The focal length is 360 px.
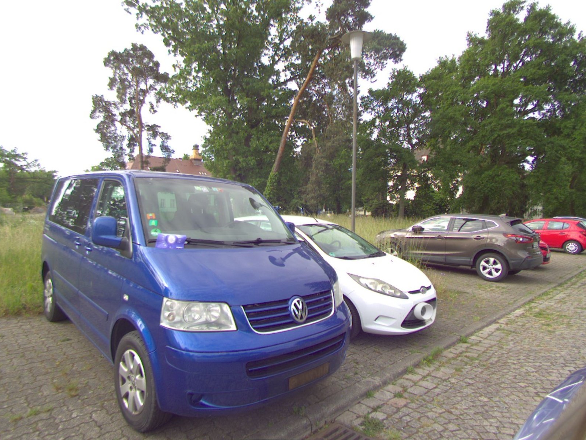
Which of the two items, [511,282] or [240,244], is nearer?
[240,244]

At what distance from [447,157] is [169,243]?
4180cm

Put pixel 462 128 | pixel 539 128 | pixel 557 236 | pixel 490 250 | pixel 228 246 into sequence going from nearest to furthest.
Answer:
pixel 228 246
pixel 490 250
pixel 557 236
pixel 539 128
pixel 462 128

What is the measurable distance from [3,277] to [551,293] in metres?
10.4

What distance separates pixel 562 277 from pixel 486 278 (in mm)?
2140

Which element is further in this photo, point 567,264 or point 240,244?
point 567,264

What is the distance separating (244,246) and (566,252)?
18303mm

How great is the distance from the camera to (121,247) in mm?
2737

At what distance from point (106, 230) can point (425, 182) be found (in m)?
48.4

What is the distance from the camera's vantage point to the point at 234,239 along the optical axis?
3015 millimetres

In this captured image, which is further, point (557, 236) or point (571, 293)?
point (557, 236)

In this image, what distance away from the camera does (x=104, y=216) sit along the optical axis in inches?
108

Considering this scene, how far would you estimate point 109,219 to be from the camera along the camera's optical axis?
8.97ft

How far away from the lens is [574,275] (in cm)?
1025

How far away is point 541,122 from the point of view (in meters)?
44.8

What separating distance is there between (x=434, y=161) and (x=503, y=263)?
114 ft

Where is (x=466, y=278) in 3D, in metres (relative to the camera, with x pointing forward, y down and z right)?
(9.38, 1.38, 4.26)

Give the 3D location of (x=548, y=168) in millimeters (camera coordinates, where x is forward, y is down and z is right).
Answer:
(42061, -5485, 27798)

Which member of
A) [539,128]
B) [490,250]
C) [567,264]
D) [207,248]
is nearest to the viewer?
[207,248]

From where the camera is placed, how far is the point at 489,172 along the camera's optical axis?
44.1 metres

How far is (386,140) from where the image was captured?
123 ft

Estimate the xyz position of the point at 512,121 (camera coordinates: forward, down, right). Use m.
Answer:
(42.00, -10.44, 24.07)

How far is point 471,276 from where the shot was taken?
31.6 feet
